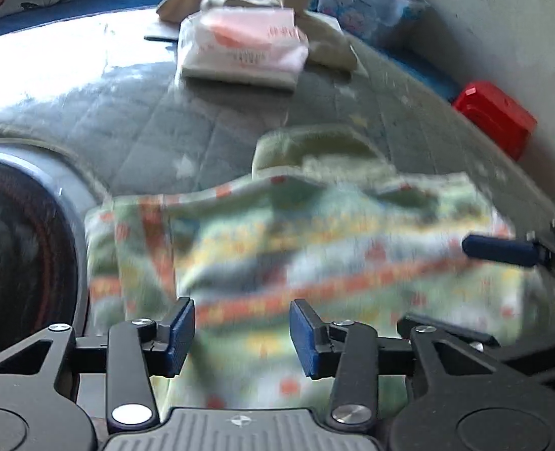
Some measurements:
(1) depth check: the surface at x=191, y=246 vs the surface at x=216, y=377, which is farther
Solution: The surface at x=191, y=246.
(2) What distance separates the surface at x=494, y=189 from the camera? A rough figure will do.
Solution: 14in.
(3) Taking depth into account, what's the distance between the surface at x=494, y=189 and the surface at x=216, y=377? A rough figure will do.
Solution: 14in.
(4) How far from the surface at x=27, y=140 is the surface at x=232, y=288? A rough figure will do.
Solution: 8in.
(5) Depth reading at the surface at x=27, y=140? A rough figure will do.
Solution: 9in.
